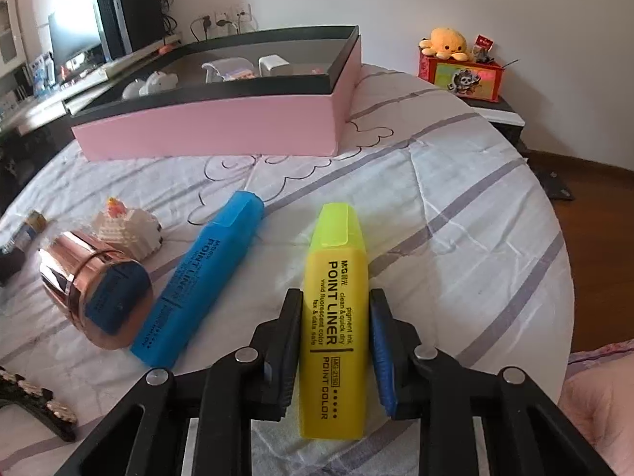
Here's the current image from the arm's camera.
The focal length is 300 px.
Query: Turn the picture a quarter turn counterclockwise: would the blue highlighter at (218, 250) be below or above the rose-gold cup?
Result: Above
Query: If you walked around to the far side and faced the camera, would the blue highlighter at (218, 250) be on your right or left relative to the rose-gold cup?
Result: Left
